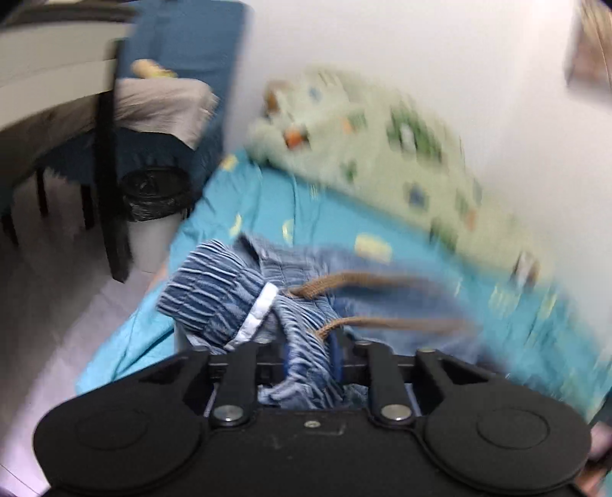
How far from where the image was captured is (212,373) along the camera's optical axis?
8.7 centimetres

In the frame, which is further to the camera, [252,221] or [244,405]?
[252,221]

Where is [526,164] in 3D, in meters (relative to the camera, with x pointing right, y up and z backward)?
(0.884, 0.406, -0.888)

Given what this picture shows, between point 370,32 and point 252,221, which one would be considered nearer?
point 252,221

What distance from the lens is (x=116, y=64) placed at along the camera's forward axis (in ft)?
1.185

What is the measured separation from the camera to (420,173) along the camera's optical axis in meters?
0.594

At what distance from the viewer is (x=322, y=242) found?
1.410ft

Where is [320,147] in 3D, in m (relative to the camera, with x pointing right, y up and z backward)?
(0.014, 0.243, -0.570)

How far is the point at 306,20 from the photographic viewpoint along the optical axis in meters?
0.804

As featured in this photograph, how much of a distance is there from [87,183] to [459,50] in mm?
1523

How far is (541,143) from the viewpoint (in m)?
0.790

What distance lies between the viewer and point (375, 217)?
555mm

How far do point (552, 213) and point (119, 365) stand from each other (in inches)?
47.13

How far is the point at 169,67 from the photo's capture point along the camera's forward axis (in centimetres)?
79.1

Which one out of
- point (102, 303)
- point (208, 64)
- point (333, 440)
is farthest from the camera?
point (208, 64)

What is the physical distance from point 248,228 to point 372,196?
11.17 inches

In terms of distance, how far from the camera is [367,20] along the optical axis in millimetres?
799

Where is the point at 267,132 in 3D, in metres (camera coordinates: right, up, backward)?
(-0.096, 0.271, -0.547)

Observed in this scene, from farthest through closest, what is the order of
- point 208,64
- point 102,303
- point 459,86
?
point 459,86 > point 208,64 > point 102,303

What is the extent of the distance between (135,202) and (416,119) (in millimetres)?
770

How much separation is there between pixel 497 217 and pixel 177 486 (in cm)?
83.7

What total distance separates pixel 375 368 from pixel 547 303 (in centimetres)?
68.4

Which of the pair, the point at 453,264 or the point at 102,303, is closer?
the point at 453,264
